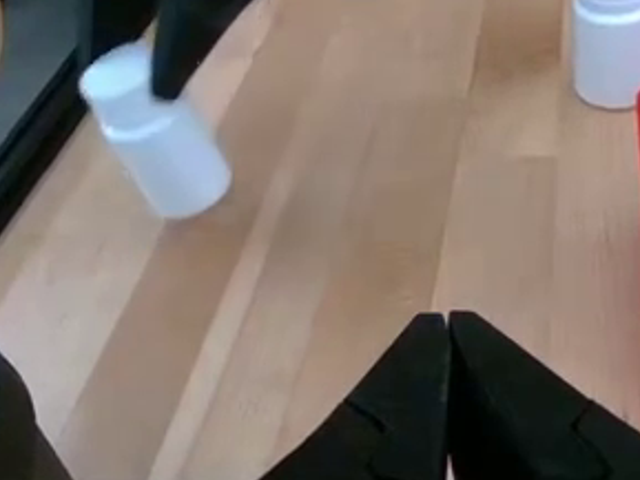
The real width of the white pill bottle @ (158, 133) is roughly 3.6 centimeters.
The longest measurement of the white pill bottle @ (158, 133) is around 8.1 centimeters.
